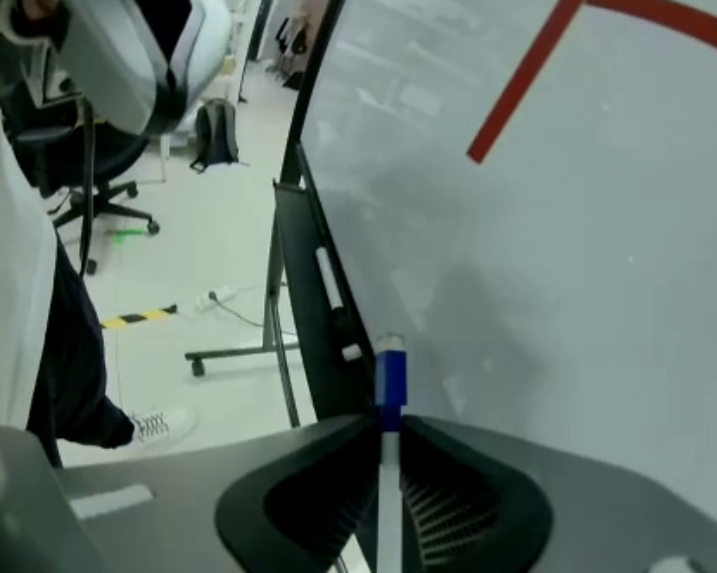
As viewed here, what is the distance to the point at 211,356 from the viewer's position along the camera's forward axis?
801mm

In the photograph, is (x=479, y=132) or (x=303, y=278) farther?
(x=303, y=278)

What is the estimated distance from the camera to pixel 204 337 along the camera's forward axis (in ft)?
2.98

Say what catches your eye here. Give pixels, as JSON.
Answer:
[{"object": "marker", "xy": [389, 465]}]

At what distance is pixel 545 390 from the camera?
6.9 centimetres

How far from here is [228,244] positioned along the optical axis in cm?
120.1

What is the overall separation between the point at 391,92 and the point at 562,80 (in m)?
0.12

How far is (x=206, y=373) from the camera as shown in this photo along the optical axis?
2.739 ft

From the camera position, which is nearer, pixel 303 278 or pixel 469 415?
pixel 469 415

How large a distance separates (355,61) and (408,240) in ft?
0.68

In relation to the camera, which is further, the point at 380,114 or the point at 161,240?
the point at 161,240

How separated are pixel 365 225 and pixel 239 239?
1.22 m

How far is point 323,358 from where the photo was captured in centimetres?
17.6

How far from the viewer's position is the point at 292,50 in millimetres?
3318

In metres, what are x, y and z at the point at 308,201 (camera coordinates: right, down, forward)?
(-0.060, -0.099, 0.296)

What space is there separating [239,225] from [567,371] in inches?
57.01

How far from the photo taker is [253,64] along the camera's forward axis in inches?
143.97

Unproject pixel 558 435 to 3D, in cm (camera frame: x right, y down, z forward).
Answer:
(6.4, 5.0, 6.3)
